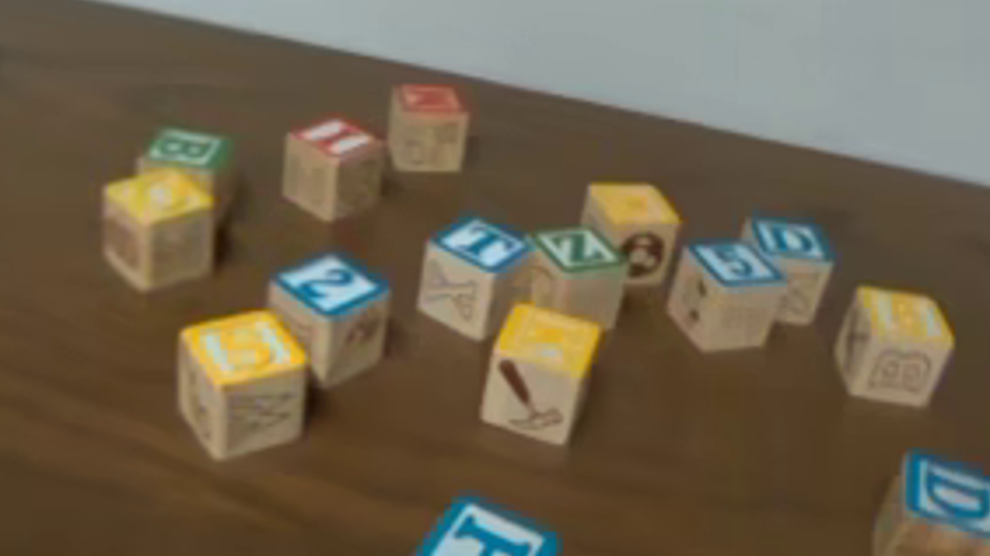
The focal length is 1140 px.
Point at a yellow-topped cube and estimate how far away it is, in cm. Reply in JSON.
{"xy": [543, 347], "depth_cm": 36.9}
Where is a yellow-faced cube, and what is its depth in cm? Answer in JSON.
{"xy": [243, 365], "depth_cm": 34.0}
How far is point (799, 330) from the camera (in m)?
0.458
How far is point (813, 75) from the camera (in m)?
0.596
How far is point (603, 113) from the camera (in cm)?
61.5
